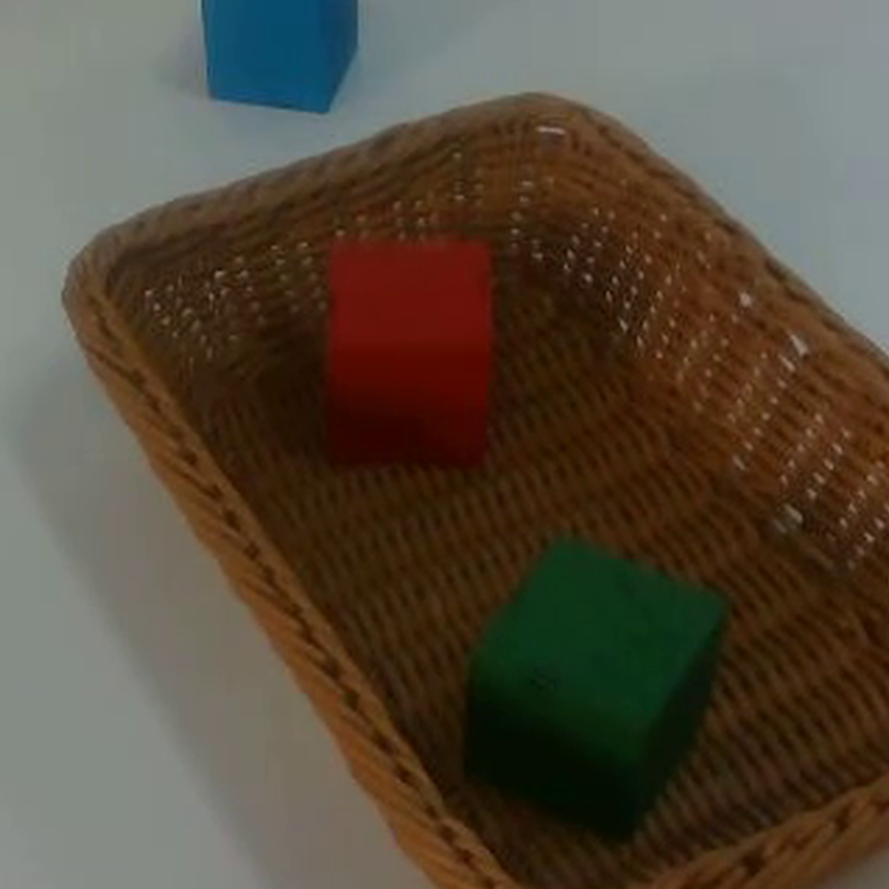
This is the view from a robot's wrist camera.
**If the green cube at column 594, row 666 were knocked straight sideways toward the closer of the photo's left and right edges, which edge would it head for, right or left?
A: right
B: left**
A

**Which side of the green cube at column 594, row 666, left or right from the camera's view, can a gripper come in from sideways with no risk of bumping the red cube at column 409, row 350?
A: left
B: right**
B

**When a scanner sweeps this picture from top to bottom, does it reach the green cube at column 594, row 666 later than the red cube at column 409, row 350?
A: no
B: yes**
B

